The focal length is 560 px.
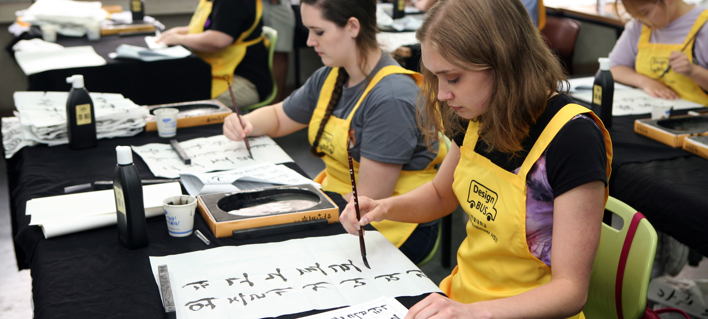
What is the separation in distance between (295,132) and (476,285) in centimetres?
356

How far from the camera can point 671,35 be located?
236cm

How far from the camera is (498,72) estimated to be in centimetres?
98

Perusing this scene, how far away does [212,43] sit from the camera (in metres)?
3.04

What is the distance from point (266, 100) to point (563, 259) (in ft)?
8.75

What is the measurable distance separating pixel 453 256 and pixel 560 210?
5.57 ft

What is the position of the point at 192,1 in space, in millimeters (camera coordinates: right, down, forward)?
(-1438, -1407, 5000)

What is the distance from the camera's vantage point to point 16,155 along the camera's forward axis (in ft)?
5.84

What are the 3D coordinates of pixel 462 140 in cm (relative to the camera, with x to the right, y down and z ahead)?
(24, -4, 125)

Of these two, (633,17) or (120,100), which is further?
(633,17)

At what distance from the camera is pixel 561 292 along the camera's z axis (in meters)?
0.93

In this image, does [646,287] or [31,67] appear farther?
[31,67]

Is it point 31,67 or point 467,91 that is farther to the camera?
point 31,67

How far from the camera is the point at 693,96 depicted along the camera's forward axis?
7.53 ft

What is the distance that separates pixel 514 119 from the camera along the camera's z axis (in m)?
1.02

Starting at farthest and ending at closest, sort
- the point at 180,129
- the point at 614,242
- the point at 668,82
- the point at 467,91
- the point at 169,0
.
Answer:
1. the point at 169,0
2. the point at 668,82
3. the point at 180,129
4. the point at 614,242
5. the point at 467,91

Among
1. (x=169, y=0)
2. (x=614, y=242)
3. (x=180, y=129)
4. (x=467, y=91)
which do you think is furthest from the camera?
(x=169, y=0)

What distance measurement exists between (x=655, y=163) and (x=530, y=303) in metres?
0.96

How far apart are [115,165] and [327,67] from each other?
717 millimetres

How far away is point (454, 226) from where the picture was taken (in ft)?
9.53

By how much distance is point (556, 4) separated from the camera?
547 centimetres

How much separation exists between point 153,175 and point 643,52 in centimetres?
210

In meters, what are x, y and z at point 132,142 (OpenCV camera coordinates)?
(-0.72, -0.06, 1.82)
